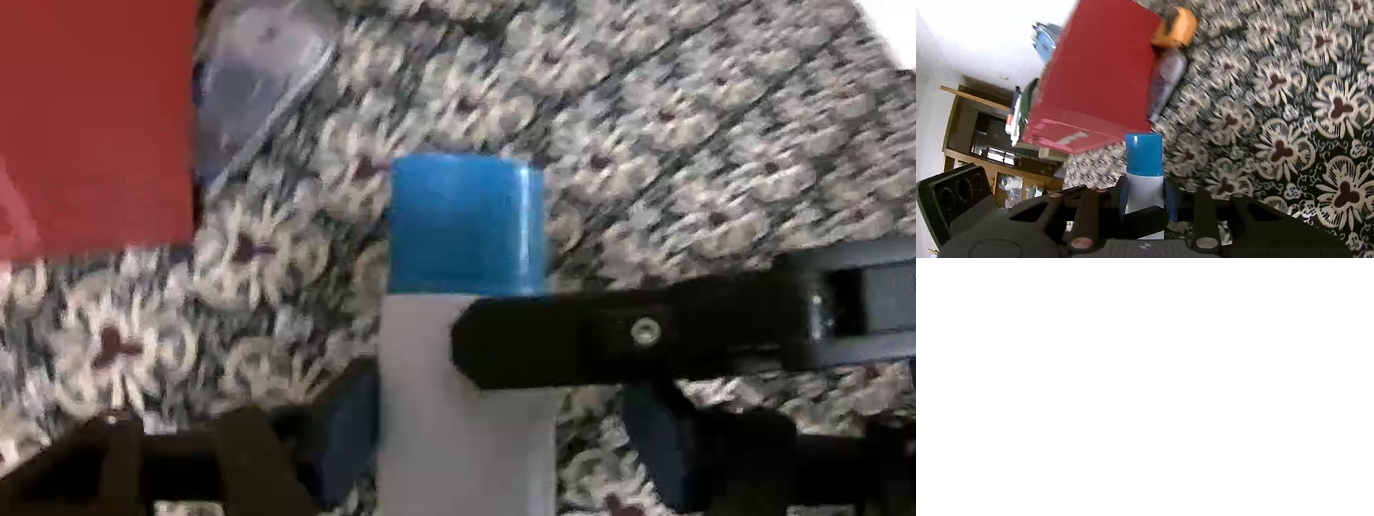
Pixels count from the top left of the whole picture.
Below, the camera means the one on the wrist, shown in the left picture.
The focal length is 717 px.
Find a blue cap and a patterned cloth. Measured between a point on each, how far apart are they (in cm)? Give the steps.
Blue cap: pixel (470, 232), depth ≈ 15.5 cm
Patterned cloth: pixel (689, 98), depth ≈ 31.3 cm
Gap across the image ≈ 10.1 cm
Depth gap = 31.3 − 15.5 = 15.8 cm
Distance = √(gap across the image² + depth gap²) = √(10.1² + 15.8²) = 18.8 cm
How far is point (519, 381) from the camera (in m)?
0.126
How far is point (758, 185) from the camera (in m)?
0.299
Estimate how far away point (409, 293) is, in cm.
15.4
